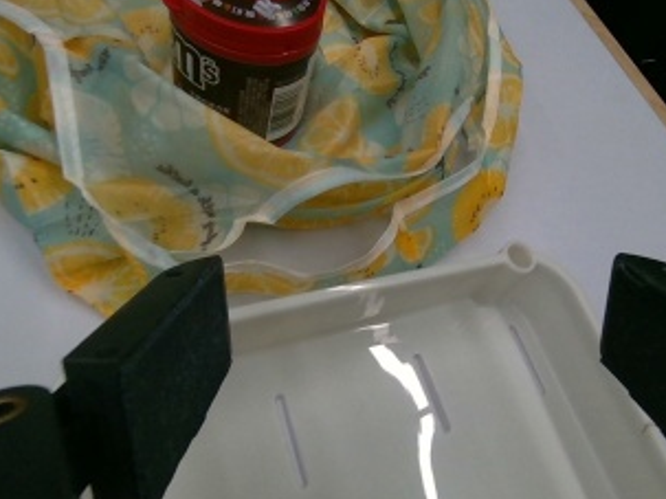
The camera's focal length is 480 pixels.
Prompt: What depth does the camera see the spot at (541, 326) at?
(A) 47 cm (B) 23 cm
Response: B

Prompt: The spot at (47, 29) — depth?
(A) 88 cm (B) 19 cm (C) 187 cm (D) 41 cm
Response: B

Prompt: Which object has the greater depth, the spot at (537, 357) or the spot at (300, 387)?
(A) the spot at (537, 357) (B) the spot at (300, 387)
Response: A

